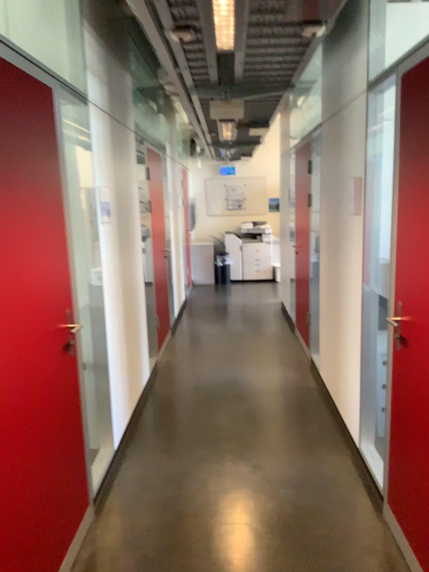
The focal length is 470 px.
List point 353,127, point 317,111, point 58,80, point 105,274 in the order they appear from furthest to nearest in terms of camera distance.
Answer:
point 317,111 → point 353,127 → point 105,274 → point 58,80

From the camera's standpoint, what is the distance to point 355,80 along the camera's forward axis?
9.66 feet

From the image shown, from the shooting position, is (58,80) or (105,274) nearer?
(58,80)

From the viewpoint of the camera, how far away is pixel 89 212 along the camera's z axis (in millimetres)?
2314

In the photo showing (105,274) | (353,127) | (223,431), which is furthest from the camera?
(223,431)

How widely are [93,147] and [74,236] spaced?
0.52m

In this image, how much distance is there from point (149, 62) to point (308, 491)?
3.25 meters

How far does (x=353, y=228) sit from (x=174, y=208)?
66.4 inches

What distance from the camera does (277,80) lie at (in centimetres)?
307

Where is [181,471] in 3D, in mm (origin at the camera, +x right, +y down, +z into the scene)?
(-195, 1150, 2832)

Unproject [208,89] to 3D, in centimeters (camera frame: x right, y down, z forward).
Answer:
(-4, -121, 301)

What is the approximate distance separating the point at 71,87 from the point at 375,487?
8.60 ft

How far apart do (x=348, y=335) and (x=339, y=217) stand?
917mm

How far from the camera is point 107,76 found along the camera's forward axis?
3.20m

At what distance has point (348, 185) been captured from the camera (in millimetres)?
3285

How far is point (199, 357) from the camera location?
190 inches

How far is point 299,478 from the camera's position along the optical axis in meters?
2.71

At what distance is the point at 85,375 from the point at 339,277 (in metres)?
2.24

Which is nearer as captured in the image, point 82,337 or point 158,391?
point 82,337

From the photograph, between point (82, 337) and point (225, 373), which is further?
point (225, 373)

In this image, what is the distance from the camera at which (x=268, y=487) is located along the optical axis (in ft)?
8.65

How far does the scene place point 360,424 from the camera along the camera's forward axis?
2906 mm

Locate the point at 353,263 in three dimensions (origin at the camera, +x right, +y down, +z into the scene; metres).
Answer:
(1.00, -0.11, 3.38)
